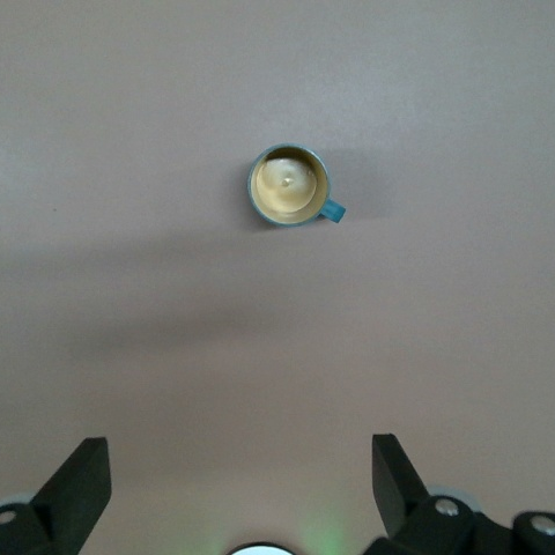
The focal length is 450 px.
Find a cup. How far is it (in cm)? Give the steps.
Location: (288, 184)
Opposite edges: (254, 208), (327, 173)
Apparent size = sqrt((327 - 254)^2 + (208 - 173)^2) = 81 px
True size: about 9.1 cm
Distance = focal length * true size / apparent size = 450 * 9.1 / 81 = 50.6 cm
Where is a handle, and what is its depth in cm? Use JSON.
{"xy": [332, 211], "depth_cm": 51.7}
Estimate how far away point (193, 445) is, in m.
0.635
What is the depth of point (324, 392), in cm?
60.9
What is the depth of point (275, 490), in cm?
65.2
